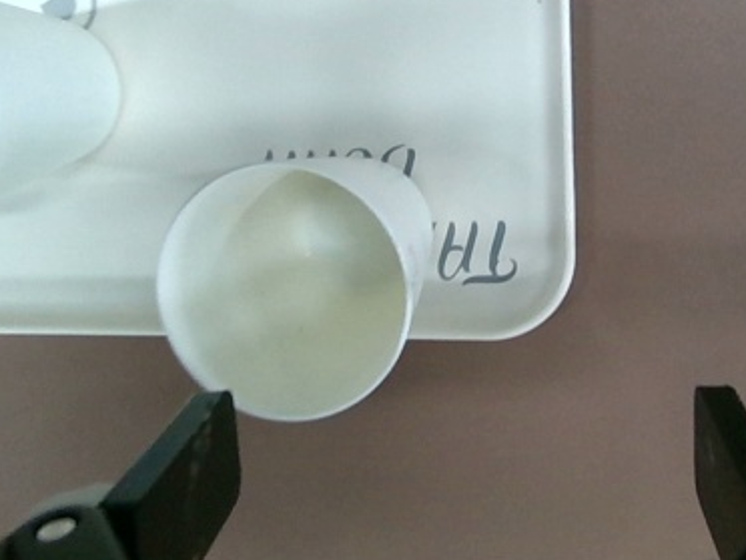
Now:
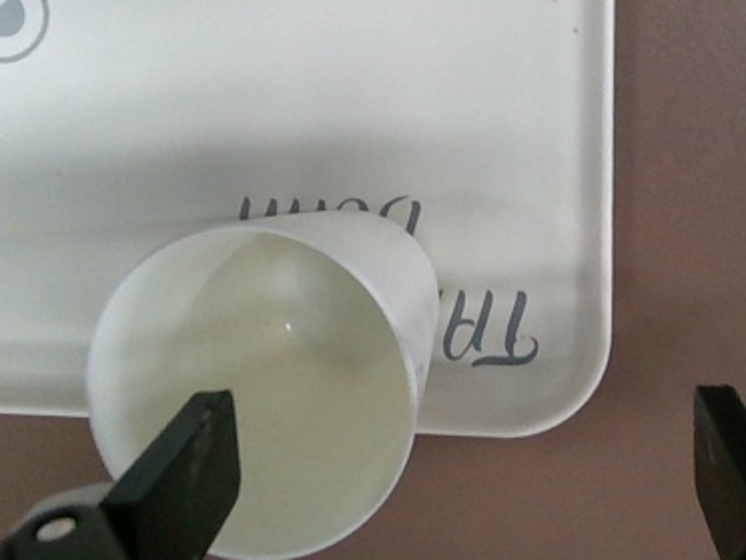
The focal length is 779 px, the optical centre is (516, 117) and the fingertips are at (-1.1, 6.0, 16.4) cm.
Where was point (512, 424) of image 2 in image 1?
[491, 329]
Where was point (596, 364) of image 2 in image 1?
[562, 280]
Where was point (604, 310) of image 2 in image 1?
[569, 236]
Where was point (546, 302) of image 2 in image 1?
[521, 230]
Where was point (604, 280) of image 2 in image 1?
[568, 211]
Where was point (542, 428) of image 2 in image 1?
[516, 333]
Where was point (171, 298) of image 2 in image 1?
[218, 226]
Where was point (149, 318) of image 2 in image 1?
[202, 244]
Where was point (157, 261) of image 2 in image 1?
[204, 196]
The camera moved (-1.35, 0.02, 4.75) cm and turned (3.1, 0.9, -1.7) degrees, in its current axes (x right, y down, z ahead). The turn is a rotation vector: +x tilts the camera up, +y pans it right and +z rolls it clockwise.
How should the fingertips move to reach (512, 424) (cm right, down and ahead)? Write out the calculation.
Match in image 1: (491, 329)
Lens distortion: small
Corrected for the turn = (491, 329) rotated by (-3.1, -0.9, 1.7) degrees = (471, 374)
Disparity in y = 374 − 424 = -50 px
Pixels from centre = 374 − 117 = 257 px
Depth = (focal length × move down − pixels from centre × move ahead) / disparity = (779 × 0.02 − 257 × 4.75) / (-50) = (15.58 − 1220.75) / (-50) = -1205.17 / (-50) = 24.1 cm
Right of the camera = (x − centre x) × depth / focal length = (512 − 516) × 24.1 / 779 = -0.1 cm
Down from the camera = (y − centre y) × depth / focal length = (424 − 117) × 24.1 / 779 = 9.5 cm
From the fingertips = (right, down, depth) − fingertips = (-0.1, 9.5, 24.1) − (-1.1, 6.0, 16.4) = (1.0, 3.5, 7.7) cm
Between the fingers? no
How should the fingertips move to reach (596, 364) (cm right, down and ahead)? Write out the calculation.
Match in image 1: (562, 280)
Lens distortion: small
Corrected for the turn = (562, 280) rotated by (-3.1, -0.9, 1.7) degrees = (545, 326)
Disparity in x = 545 − 596 = -51 px
Pixels from centre = 545 − 516 = 29 px
Depth = (focal length × move right − pixels from centre × move ahead) / disparity = (779 × (-1.35) − 29 × 4.75) / (-51) = (-1051.65 − 137.75) / (-51) = -1189.4 / (-51) = 23.3 cm
Right of the camera = (x − centre x) × depth / focal length = (596 − 516) × 23.3 / 779 = 2.4 cm
Down from the camera = (y − centre y) × depth / focal length = (364 − 117) × 23.3 / 779 = 7.4 cm
From the fingertips = (right, down, depth) − fingertips = (2.4, 7.4, 23.3) − (-1.1, 6.0, 16.4) = (3.5, 1.4, 6.9) cm
Between the fingers? no
